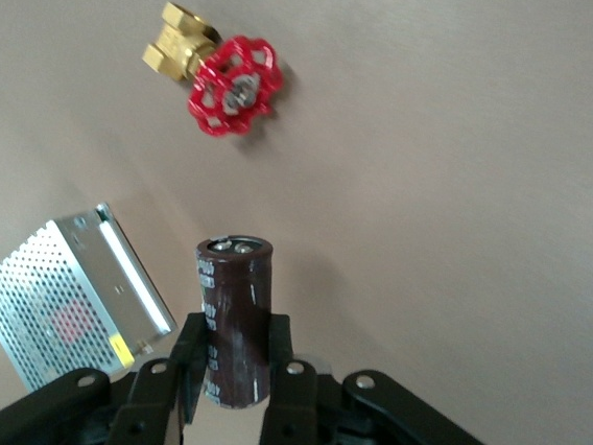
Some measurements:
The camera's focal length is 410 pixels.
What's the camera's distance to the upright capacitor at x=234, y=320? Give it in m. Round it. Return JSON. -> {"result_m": 0.15}
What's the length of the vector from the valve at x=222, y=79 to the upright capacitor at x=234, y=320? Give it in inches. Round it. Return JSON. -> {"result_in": 4}
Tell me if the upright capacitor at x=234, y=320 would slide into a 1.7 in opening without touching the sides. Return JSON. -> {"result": true}
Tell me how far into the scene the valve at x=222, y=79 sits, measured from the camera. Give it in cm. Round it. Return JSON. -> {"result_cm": 18}
